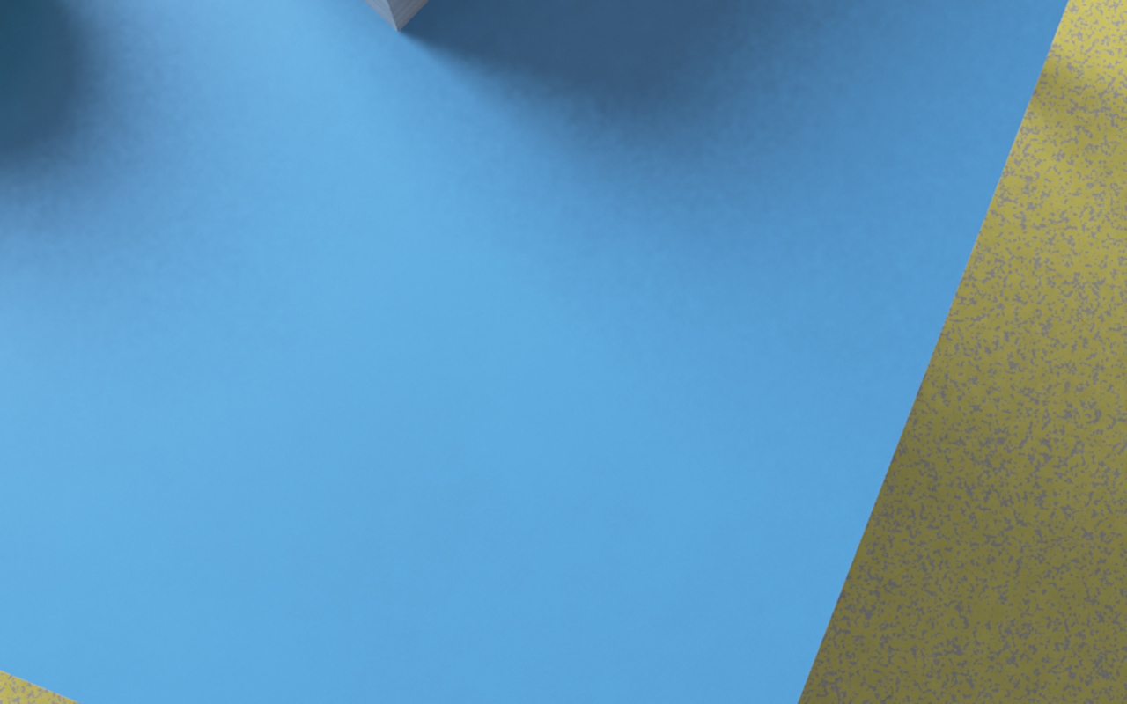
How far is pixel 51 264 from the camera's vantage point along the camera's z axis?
1.411ft

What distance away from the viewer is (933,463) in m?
0.735

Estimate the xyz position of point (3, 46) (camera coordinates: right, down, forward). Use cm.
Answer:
(-12.2, -6.7, 43.5)

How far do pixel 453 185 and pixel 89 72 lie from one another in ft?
0.273

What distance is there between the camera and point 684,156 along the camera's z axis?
431mm

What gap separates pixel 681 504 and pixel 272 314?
0.317ft

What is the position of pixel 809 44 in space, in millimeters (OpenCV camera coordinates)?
(53, -67, 434)

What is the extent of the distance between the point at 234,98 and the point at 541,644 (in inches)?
5.31

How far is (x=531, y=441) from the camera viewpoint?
0.426m

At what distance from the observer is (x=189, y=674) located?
0.421m

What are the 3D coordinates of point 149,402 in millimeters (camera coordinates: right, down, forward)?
(-88, 11, 427)

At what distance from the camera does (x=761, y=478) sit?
425 millimetres

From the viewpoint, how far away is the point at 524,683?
42.1cm

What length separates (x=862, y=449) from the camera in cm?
42.5

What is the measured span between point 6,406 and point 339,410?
0.071 meters

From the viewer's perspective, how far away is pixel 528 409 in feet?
1.399

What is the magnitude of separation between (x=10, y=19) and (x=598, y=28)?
0.128 meters

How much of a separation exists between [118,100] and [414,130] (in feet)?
0.212
